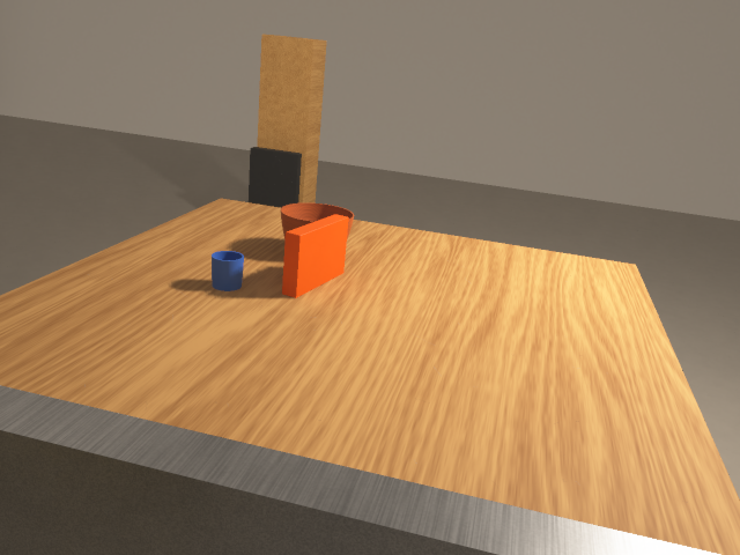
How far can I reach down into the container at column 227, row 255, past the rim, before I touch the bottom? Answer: ~4.4 centimetres
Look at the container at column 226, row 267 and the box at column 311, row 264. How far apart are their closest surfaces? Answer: ~6.4 centimetres
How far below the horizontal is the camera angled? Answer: ~20°
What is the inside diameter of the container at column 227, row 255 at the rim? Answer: ~4.3 centimetres
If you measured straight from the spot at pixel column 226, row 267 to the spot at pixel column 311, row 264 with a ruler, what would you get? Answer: ~13.0 centimetres
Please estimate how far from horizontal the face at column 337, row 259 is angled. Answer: ~90°
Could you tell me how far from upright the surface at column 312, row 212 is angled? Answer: ~9°
